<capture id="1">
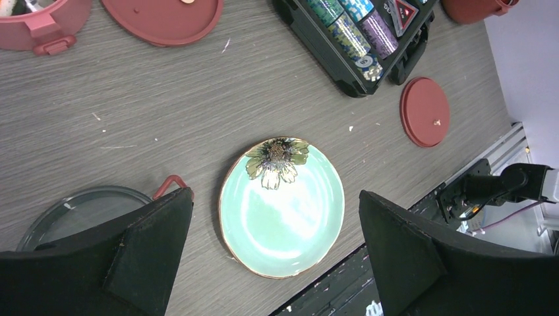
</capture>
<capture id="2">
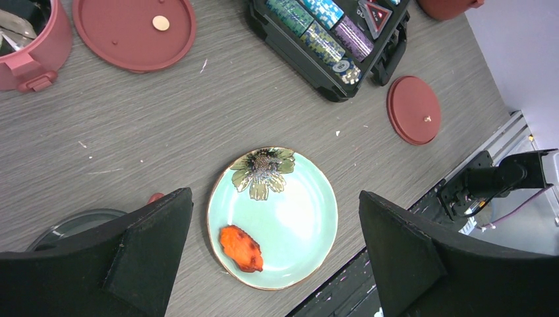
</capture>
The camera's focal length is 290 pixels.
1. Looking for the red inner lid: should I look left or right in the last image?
right
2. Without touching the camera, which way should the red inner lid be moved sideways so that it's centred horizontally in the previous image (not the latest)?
left
